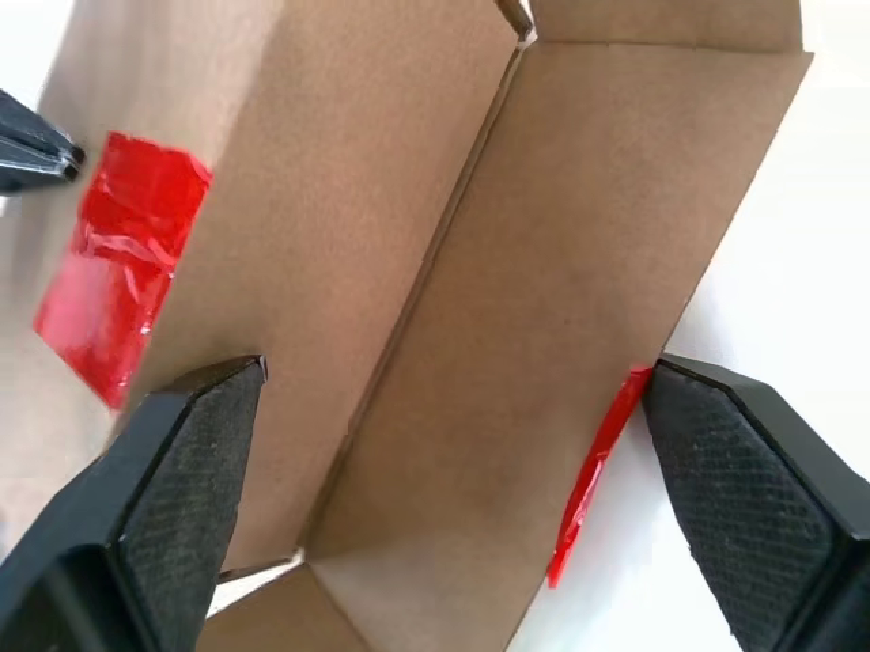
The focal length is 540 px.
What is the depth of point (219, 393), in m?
0.078
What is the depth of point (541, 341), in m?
0.107
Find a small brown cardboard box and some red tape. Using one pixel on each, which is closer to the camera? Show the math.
Small brown cardboard box: pixel (457, 224), depth ≈ 12.6 cm
Red tape: pixel (630, 394), depth ≈ 9.1 cm
Comparison: 9.1 < 12.6
Answer: red tape
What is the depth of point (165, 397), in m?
0.074
